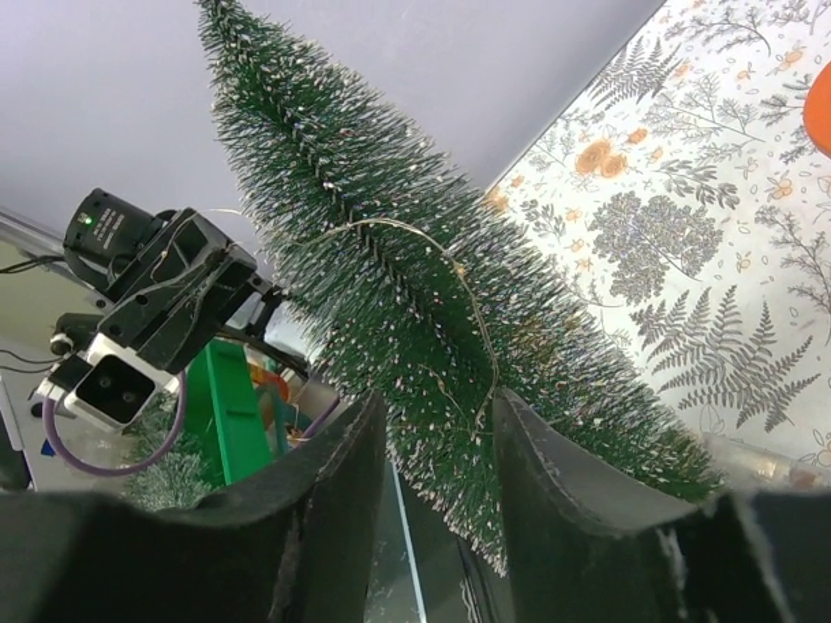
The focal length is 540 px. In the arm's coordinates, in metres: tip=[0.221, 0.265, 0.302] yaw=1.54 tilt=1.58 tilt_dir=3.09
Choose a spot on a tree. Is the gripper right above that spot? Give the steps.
Tree: at (419, 286)
Where the gripper would land: (795, 599)
Gap right in the picture: about -0.014 m
Gap up in the picture: about 0.061 m
Picture right, in the arm's axes = (cos(yaw), sin(yaw)) = (cos(1.54), sin(1.54)) = (0.031, 1.000)
Picture up, in the arm's axes = (-sin(yaw), cos(yaw)) = (-1.000, 0.031)
Move = gap right * picture right + gap up * picture up = -0.014 * (0.031, 1.000) + 0.061 * (-1.000, 0.031) = (-0.061, -0.012) m
Target = tip + move = (0.221, 0.265) + (-0.061, -0.012) = (0.160, 0.253) m
Length of the move = sqrt((-0.061)^2 + (-0.012)^2) = 0.062 m
Lined up (within 0.02 m)? 0.062 >= 0.02, so no
